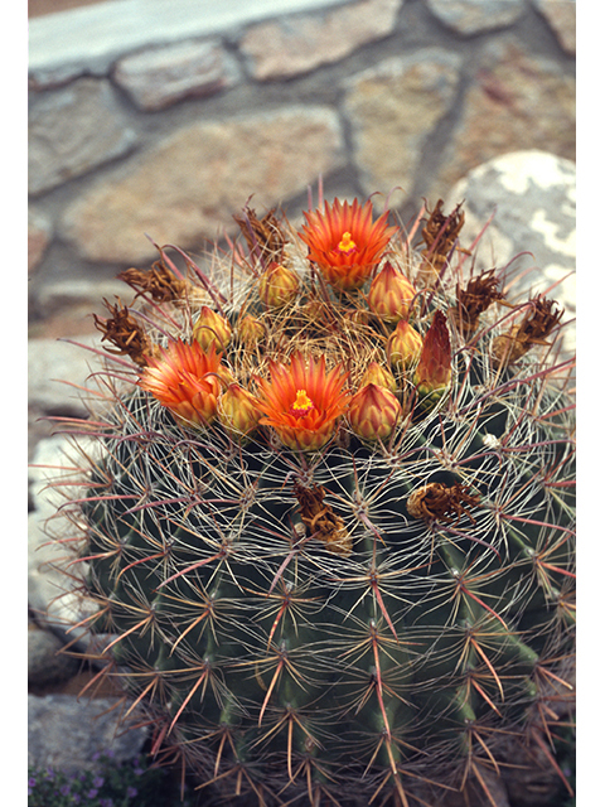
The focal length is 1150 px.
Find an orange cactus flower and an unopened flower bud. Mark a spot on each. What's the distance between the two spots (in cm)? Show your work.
Orange cactus flower: pixel (345, 242), depth: about 78.2 cm
Unopened flower bud: pixel (434, 358), depth: about 71.5 cm
Gap in the image plane: about 9.7 cm
Depth gap = 78.2 - 71.5 = 6.7 cm
Distance = sqrt(gap in the image plane^2 + depth gap^2) = sqrt(9.7^2 + 6.7^2) = 11.8 cm
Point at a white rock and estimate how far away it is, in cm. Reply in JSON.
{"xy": [524, 223], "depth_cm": 116.1}
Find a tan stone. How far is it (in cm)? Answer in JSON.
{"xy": [203, 182], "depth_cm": 147.3}
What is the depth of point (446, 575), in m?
0.70
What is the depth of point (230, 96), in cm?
144.8
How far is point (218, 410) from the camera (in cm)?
71.9
